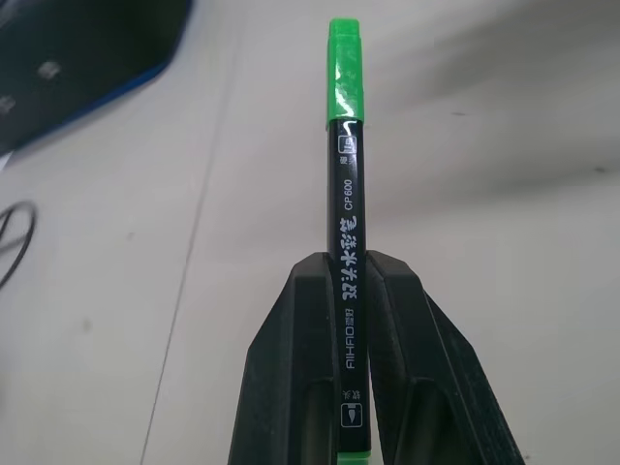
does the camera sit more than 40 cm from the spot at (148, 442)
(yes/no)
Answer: no
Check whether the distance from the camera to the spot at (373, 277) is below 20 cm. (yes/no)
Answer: yes
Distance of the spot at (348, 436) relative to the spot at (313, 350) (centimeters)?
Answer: ~3.2 cm
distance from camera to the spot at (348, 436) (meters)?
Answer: ~0.083 m
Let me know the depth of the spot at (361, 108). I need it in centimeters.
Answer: ~10.8 cm
